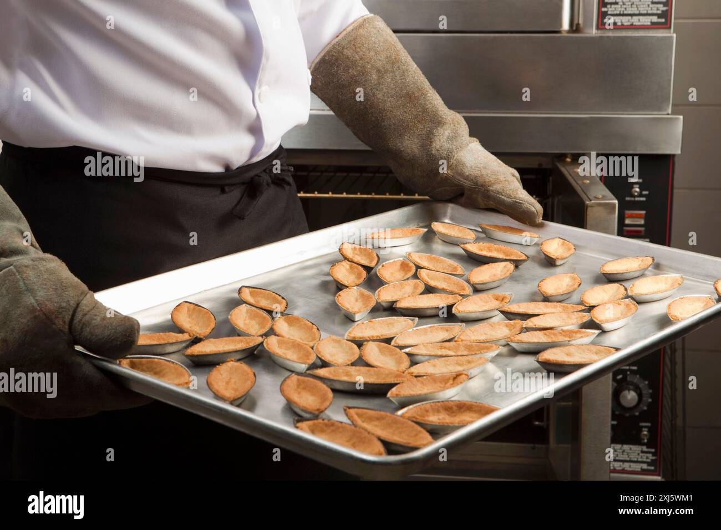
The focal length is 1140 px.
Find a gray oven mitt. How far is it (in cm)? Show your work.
Location: (412, 123)
Edge pixels: (328, 45), (538, 223)
Span in pixels = √((538 - 328)² + (223 - 45)²) = 275 px
Physical span ≈ 36.3 cm
Depth = focal length · physical span / span in pixels = 1140 · 36.3 / 275 = 150.5 cm
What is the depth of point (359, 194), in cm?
181.1
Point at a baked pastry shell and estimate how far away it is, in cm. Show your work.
Location: (434, 426)
Edge pixels: (396, 413), (497, 409)
Span in pixels = √((497 - 396)² + (413 - 409)²) = 101 px
Physical span ≈ 9.1 cm
Depth = focal length · physical span / span in pixels = 1140 · 9.1 / 101 = 102.7 cm
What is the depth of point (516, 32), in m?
1.708
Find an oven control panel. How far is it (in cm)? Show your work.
Location: (636, 417)
Edge pixels: (634, 474), (641, 358)
Span in pixels = √((641 - 634)² + (474 - 358)²) = 116 px
Physical span ≈ 17.9 cm
Depth = focal length · physical span / span in pixels = 1140 · 17.9 / 116 = 175.9 cm
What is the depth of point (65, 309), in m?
1.083
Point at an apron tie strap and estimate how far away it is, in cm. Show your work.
Location: (259, 190)
Edge pixels: (233, 213), (288, 171)
Span in pixels = √((288 - 233)² + (213 - 171)²) = 69 px
Physical span ≈ 8.3 cm
Depth = focal length · physical span / span in pixels = 1140 · 8.3 / 69 = 137.1 cm
